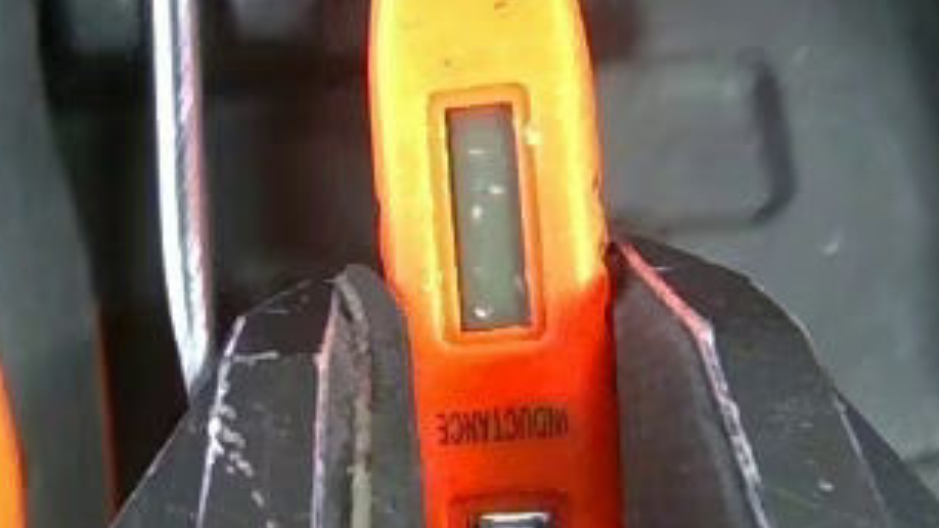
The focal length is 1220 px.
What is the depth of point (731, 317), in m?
0.082
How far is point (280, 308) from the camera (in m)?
0.089
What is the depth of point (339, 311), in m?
0.088
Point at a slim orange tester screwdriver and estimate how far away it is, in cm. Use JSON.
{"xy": [471, 121], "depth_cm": 9.5}
